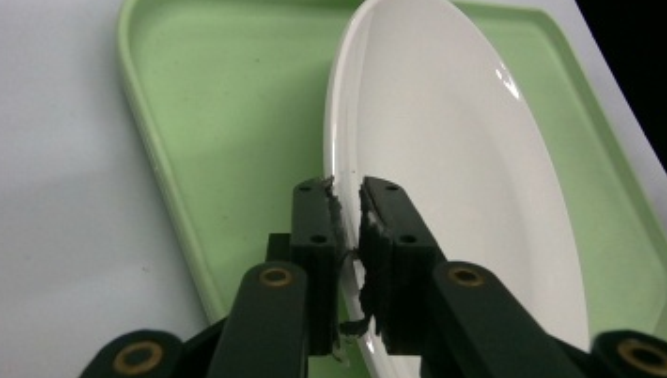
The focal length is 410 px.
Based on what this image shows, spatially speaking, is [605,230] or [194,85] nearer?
[194,85]

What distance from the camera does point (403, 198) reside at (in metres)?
0.097

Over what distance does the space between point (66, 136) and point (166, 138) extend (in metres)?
0.028

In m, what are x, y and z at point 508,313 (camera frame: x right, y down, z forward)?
(0.027, 0.019, 0.064)

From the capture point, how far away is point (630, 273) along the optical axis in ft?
1.124

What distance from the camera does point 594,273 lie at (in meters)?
0.299

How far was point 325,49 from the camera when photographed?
7.46 inches

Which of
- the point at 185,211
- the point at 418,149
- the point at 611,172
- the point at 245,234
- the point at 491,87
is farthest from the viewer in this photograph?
the point at 611,172

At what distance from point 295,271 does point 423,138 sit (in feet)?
0.491

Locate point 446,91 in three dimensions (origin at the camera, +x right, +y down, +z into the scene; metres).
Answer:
(0.061, -0.053, 0.224)

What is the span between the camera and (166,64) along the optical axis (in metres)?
0.134

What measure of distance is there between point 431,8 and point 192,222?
0.521ft

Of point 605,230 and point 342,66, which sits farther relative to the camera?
point 605,230

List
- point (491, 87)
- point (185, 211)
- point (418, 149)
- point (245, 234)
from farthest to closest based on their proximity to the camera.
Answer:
point (491, 87) > point (418, 149) > point (245, 234) > point (185, 211)

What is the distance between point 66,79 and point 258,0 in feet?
0.270

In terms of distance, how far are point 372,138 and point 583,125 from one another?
29.7 centimetres

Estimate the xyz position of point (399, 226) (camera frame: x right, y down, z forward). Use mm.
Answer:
(13, 8, 84)

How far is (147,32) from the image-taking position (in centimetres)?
12.9

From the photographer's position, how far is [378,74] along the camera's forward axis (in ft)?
0.627

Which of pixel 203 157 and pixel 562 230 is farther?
pixel 562 230

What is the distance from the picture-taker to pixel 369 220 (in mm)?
93

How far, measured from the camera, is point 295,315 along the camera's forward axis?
0.061m

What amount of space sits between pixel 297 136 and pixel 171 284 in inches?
2.98
